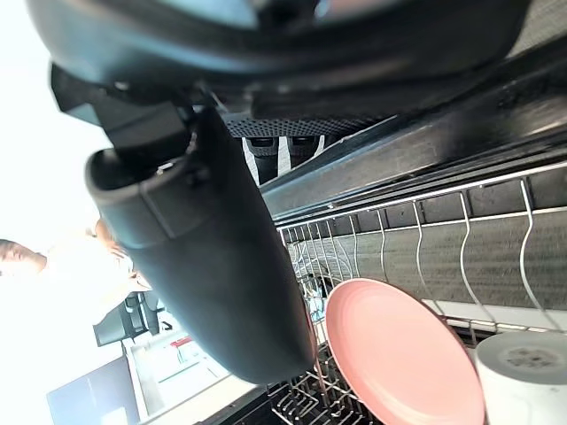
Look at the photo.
Input: Measured from the camera, is pixel x=295, y=343 farther than pixel x=392, y=395?
Output: No.
Input: what depth is pixel x=271, y=345 at
Roughly is fine.
Output: ~0.07 metres.
Input: What's the camera's distance to pixel x=534, y=389? Roughly is fine.
Output: ~0.14 metres.
Input: What distance is pixel x=551, y=81 from the camera at? Roughly is fine.
Output: ~0.08 metres.
Input: Depth estimate for pixel x=540, y=136, please. Roughly is fine.
Output: ~0.09 metres.
Input: the depth at pixel x=448, y=375? Roughly is fine.
Output: ~0.26 metres.
